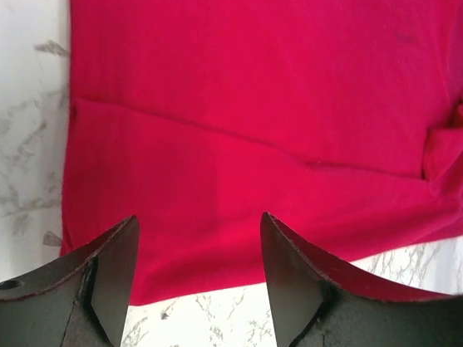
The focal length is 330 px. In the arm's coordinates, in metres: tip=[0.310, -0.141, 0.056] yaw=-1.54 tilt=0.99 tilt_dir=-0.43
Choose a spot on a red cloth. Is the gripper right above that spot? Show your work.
Red cloth: pixel (229, 103)
Where the gripper would land: (154, 214)
Offset right in the image ≈ 0.052 m
Offset up in the image ≈ 0.068 m
Image right, in the arm's axes = (cos(yaw), sin(yaw)) = (cos(-1.54), sin(-1.54)) = (0.031, -1.000)
Image up, in the arm's axes = (-sin(yaw), cos(yaw)) = (1.000, 0.031)
Move = offset right × image right + offset up × image up = 0.052 × (0.031, -1.000) + 0.068 × (1.000, 0.031) = (0.070, -0.050) m
Goal = tip + move = (0.310, -0.141) + (0.070, -0.050) = (0.380, -0.191) m
Length of the move = √(0.070² + (-0.050)²) = 0.086 m
Lined up (within 0.02 m)? 0.086 ≥ 0.02, so no
